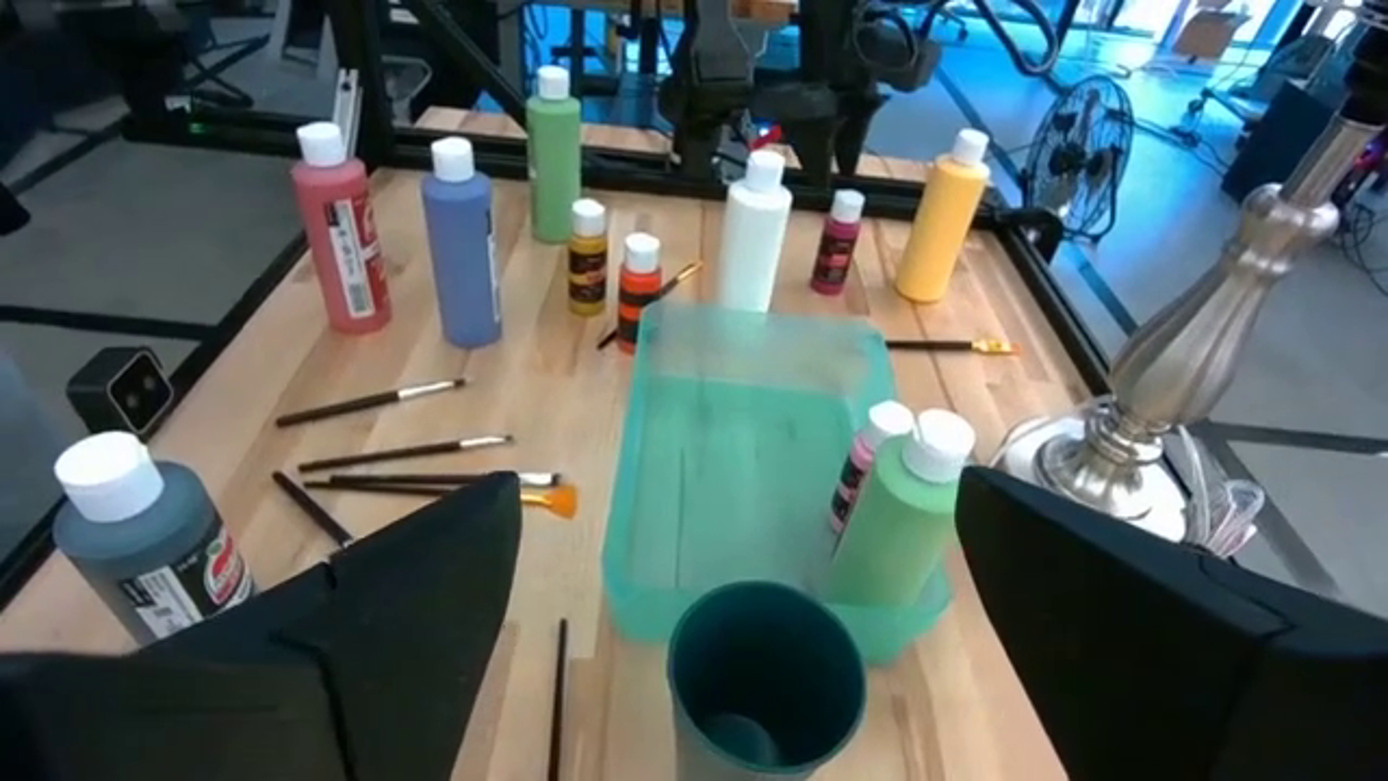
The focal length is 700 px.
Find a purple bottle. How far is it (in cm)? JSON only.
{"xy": [456, 191], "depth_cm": 48.8}
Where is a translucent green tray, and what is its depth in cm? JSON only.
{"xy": [760, 387], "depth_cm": 58.0}
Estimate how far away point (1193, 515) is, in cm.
46.2
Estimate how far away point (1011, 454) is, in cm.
49.9
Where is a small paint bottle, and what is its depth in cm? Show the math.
Position in the image: (846, 213)
Edge pixels: (825, 294), (851, 189)
Size in the image = √((851 − 825)² + (294 − 189)²) = 108 px
True size ≈ 10.3 cm
Distance from the camera = focal length × true size / size in the image = 700 × 10.3 / 108 = 66.8 cm
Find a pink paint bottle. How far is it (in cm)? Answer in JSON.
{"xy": [890, 415], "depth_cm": 41.7}
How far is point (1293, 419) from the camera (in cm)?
206.2
